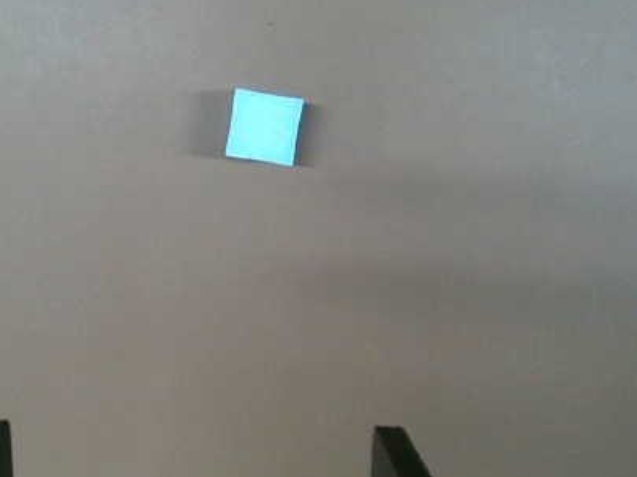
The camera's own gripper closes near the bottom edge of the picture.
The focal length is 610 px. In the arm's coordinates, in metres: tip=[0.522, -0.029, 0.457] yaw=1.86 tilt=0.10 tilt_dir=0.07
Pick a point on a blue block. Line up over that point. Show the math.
Blue block: at (266, 127)
Spot straight below the gripper: (230, 209)
Error right in the picture ≈ 0.035 m
Error up in the picture ≈ 0.081 m
Picture right, in the arm's axes = (cos(yaw), sin(yaw)) = (cos(1.86), sin(1.86)) = (-0.285, 0.958)
Picture up, in the arm's axes = (-sin(yaw), cos(yaw)) = (-0.958, -0.285)
Move = error right × picture right + error up × picture up = 0.035 × (-0.285, 0.958) + 0.081 × (-0.958, -0.285) = (-0.088, 0.010) m
Target = tip + move = (0.522, -0.029) + (-0.088, 0.010) = (0.434, -0.019) m
Length of the move = √((-0.088)² + 0.010²) = 0.089 m
Already lined up (within 0.02 m)? 0.089 ≥ 0.02, so no
